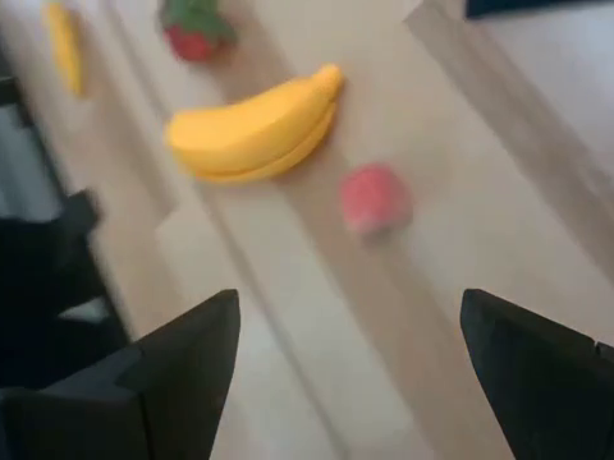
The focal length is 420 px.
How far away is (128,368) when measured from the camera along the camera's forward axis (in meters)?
0.06

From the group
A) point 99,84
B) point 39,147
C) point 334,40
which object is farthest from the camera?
point 39,147

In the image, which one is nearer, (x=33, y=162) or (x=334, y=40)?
(x=334, y=40)

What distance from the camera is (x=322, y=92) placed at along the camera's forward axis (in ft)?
0.58

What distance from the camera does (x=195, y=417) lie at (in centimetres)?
7.7

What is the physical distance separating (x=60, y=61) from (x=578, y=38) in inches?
11.63

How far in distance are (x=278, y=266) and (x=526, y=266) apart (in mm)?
111

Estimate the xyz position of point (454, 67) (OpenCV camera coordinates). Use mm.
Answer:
(58, -64, 164)

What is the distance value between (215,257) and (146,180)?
0.07m

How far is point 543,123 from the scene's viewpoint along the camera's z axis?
149 millimetres

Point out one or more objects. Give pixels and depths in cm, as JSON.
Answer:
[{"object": "banana", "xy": [253, 127], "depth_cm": 17.4}]

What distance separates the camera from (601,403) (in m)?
0.06

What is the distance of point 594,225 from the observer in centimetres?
14.3

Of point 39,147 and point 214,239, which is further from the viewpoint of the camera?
point 39,147

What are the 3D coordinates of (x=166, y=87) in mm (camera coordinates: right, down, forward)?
(-81, -83, 243)

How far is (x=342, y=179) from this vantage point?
190mm

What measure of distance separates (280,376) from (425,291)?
0.09 metres

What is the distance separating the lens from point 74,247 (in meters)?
0.28
